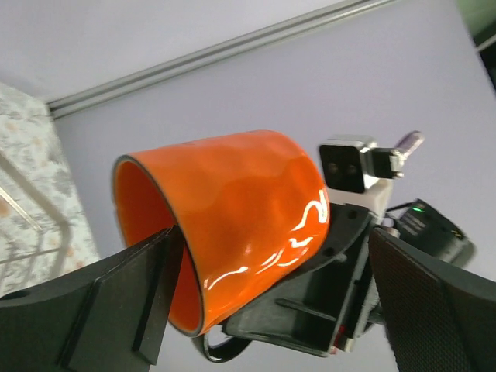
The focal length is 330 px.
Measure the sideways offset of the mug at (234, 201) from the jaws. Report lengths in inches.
0.6 inches to the left.
